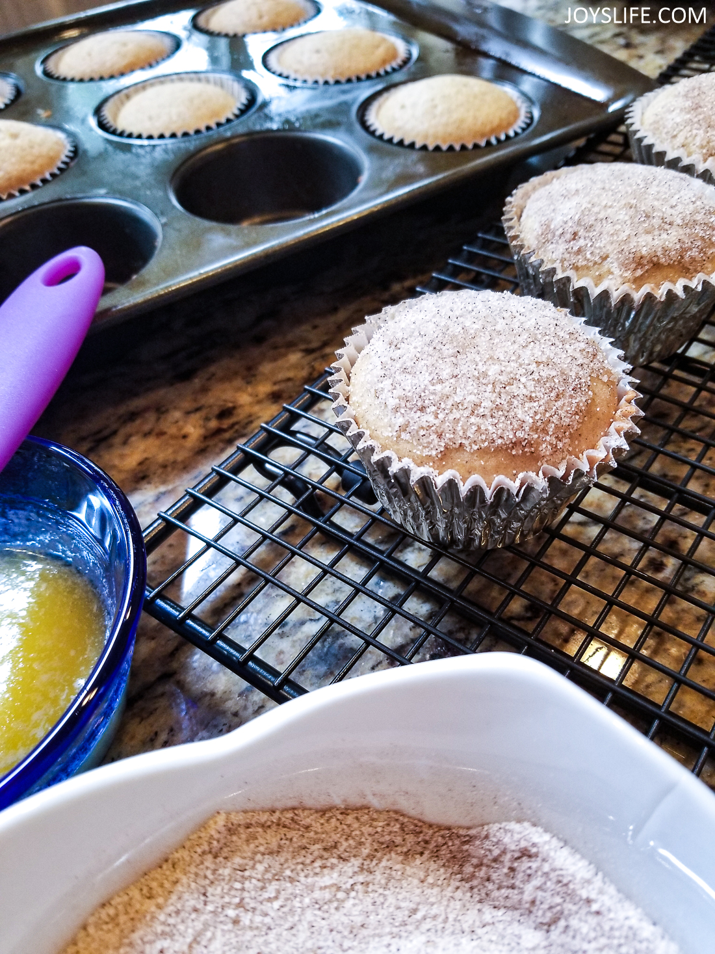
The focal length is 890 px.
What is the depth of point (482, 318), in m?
0.210
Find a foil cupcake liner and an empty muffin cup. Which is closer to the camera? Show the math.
Foil cupcake liner: pixel (473, 497), depth: about 19.1 cm
Empty muffin cup: pixel (266, 177), depth: about 35.1 cm
Compare the depths: 19.1 < 35.1
Closer to the camera: foil cupcake liner
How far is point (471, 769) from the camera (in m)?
0.145
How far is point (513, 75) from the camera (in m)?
0.360
